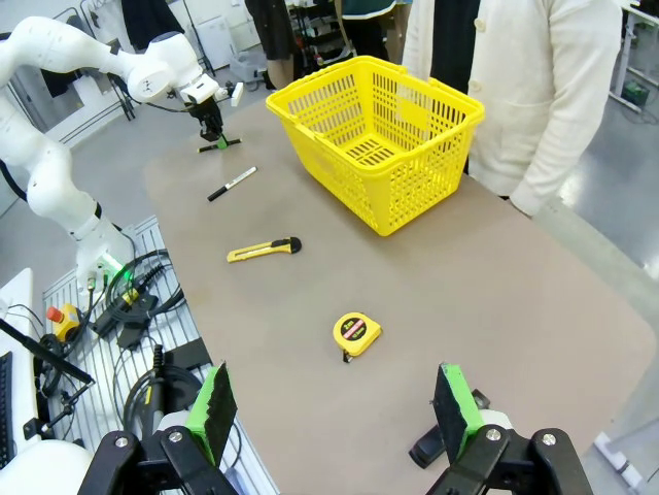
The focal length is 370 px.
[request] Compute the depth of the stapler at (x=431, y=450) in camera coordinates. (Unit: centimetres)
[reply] About 41.2 centimetres from the camera.
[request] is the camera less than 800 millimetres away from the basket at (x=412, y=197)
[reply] Yes
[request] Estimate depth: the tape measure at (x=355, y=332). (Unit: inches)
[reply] I'd estimate 20.9 inches.
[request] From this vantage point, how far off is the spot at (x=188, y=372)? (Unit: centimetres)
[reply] Approximately 70.4 centimetres.
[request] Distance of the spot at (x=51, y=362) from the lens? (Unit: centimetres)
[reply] Estimated at 55.5 centimetres.
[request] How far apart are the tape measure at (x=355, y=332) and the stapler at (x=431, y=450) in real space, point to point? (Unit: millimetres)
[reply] Around 200 millimetres.
